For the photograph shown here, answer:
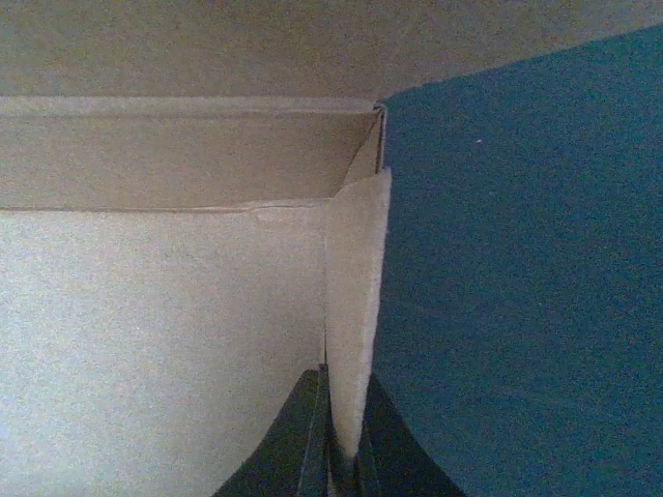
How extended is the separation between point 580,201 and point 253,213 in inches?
3.89

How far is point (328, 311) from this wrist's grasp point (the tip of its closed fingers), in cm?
1.9

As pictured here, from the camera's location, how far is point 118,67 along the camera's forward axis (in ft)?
0.333

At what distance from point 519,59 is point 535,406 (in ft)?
0.343

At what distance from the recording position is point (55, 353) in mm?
99

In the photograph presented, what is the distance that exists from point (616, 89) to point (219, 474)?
16.2 centimetres

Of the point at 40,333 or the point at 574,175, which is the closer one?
the point at 40,333

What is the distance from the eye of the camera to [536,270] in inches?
4.78

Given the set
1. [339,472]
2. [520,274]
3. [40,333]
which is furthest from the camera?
[520,274]

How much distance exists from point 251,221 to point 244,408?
0.159 feet

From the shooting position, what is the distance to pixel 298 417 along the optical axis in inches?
2.67

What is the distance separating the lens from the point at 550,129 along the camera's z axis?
122 mm

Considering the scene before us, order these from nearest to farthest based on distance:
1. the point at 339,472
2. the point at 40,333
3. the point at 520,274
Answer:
1. the point at 339,472
2. the point at 40,333
3. the point at 520,274

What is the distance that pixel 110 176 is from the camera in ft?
0.280

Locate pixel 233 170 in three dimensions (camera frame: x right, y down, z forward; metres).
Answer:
(-0.020, -0.017, 0.086)

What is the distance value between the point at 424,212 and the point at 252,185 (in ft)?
0.166

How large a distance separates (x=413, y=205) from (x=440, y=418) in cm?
6.2

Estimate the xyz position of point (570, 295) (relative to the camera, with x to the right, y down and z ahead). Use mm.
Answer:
(74, 14, 123)

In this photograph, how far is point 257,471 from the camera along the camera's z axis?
0.174 ft

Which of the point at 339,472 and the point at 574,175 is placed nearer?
the point at 339,472

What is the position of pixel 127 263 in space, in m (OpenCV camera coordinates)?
(-0.050, 0.003, 0.102)

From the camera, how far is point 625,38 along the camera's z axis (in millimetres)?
125

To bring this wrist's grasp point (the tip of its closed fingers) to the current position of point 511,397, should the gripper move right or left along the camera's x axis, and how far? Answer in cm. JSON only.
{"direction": "right", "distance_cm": 5.2}

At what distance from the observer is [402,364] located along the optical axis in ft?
0.379

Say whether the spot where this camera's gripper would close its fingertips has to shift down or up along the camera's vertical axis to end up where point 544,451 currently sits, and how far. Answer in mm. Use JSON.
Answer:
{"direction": "down", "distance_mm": 28}

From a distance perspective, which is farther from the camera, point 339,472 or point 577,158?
point 577,158

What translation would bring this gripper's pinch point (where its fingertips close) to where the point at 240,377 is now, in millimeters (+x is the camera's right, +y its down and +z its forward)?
(-25, 0, 9)
